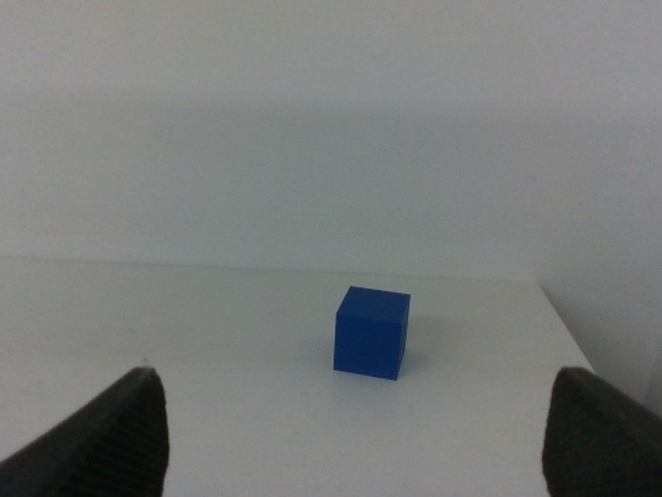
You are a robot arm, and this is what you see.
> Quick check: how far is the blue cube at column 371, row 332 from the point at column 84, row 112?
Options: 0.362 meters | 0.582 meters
0.362 meters
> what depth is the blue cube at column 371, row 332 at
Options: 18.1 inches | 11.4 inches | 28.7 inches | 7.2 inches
18.1 inches
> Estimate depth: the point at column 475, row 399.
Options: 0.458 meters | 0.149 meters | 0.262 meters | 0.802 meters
0.458 meters
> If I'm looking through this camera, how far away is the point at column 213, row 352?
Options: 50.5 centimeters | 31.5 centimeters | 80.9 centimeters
50.5 centimeters
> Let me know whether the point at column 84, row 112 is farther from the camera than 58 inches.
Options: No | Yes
No
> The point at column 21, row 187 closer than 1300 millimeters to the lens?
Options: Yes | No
Yes
